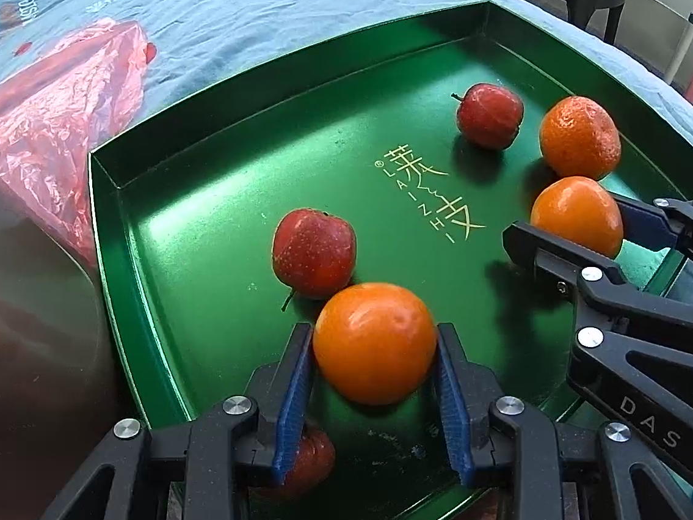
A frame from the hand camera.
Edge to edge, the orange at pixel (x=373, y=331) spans 1.4 inches.
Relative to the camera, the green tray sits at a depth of 7.1 inches.
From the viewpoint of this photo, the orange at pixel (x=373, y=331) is 3.8 inches away.
